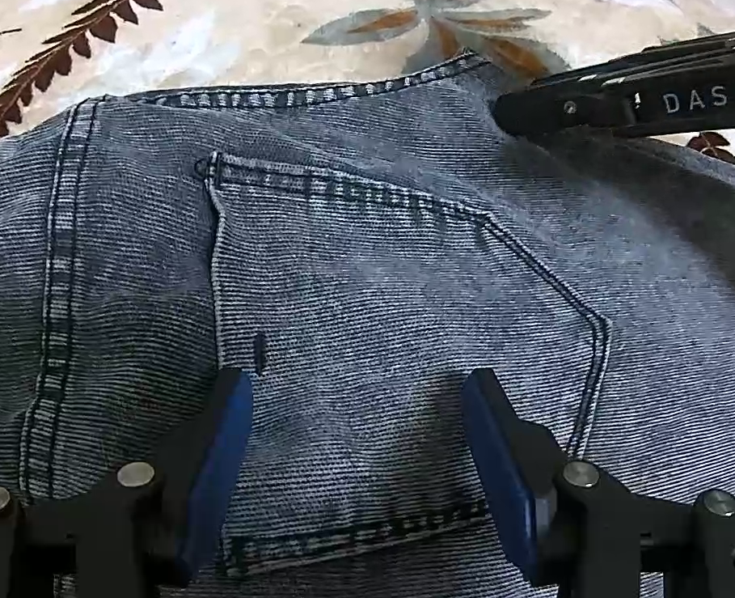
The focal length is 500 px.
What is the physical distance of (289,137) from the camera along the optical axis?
0.540 ft

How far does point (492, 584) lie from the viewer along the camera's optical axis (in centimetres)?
11.2

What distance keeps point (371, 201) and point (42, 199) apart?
0.105 metres

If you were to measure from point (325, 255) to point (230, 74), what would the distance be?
0.133m

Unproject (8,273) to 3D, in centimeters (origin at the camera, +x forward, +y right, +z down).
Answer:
(11.6, -10.3, -0.5)

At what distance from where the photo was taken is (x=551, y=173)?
0.646ft

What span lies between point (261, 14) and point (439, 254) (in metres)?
0.189

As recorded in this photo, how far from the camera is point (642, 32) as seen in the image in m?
0.303

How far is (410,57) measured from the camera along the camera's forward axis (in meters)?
0.243

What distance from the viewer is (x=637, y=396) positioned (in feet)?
0.488

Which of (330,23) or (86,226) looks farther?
(330,23)

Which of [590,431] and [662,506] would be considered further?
[590,431]

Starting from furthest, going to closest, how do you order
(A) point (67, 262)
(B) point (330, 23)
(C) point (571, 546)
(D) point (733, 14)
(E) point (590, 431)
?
(D) point (733, 14)
(B) point (330, 23)
(E) point (590, 431)
(A) point (67, 262)
(C) point (571, 546)

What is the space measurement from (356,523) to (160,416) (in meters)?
0.055

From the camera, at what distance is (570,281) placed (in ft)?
0.549

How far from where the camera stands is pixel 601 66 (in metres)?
0.170

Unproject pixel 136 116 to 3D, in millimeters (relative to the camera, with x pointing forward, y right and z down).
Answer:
(143, -77, -59)

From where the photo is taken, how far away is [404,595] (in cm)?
10.7

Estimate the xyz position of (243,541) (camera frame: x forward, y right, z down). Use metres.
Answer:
(0.105, -0.028, 0.058)

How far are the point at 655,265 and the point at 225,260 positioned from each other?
6.60 inches

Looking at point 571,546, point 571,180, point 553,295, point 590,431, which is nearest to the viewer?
point 571,546

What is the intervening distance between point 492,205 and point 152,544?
0.509ft

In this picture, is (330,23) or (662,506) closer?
(662,506)
